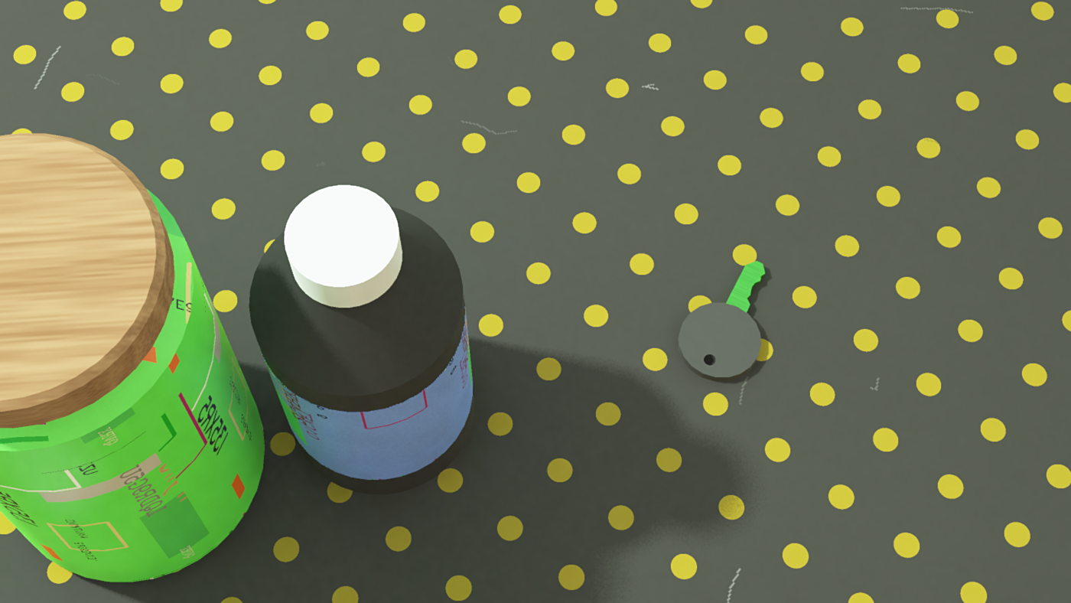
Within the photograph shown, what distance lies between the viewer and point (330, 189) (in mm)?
437

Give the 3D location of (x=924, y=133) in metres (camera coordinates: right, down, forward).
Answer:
(0.140, -0.060, 0.587)

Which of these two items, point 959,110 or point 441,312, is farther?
point 959,110

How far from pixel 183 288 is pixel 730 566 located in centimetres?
20.2

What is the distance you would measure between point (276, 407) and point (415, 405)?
89 mm

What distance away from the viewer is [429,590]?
0.517 m

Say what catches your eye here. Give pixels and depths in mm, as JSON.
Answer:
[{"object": "bottle", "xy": [366, 340], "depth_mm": 444}]

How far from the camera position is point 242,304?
1.835 feet

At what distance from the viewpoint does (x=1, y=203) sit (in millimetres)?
410

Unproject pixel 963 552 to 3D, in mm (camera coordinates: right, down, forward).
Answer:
(136, 80, 522)

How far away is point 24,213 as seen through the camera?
0.409 metres

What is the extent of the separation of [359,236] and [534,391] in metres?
0.132

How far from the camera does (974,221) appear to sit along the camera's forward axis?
57.2cm

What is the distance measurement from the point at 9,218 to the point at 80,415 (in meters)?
0.052

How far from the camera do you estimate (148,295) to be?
1.310 feet

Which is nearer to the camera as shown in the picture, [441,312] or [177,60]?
[441,312]

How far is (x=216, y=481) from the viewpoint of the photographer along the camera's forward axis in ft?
1.588

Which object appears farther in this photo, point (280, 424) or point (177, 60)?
point (177, 60)
